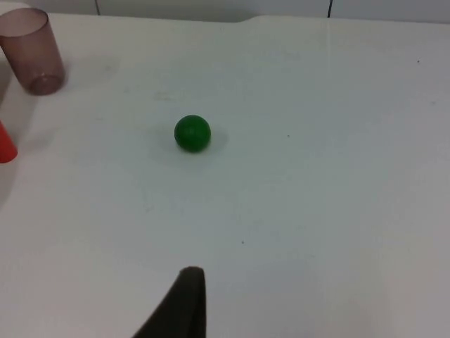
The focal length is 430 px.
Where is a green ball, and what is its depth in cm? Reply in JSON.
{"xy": [193, 130], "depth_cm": 50.5}
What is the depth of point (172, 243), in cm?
44.8
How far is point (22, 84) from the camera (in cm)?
59.5
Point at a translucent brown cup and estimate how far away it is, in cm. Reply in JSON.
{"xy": [29, 45], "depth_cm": 54.3}
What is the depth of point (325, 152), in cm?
53.1
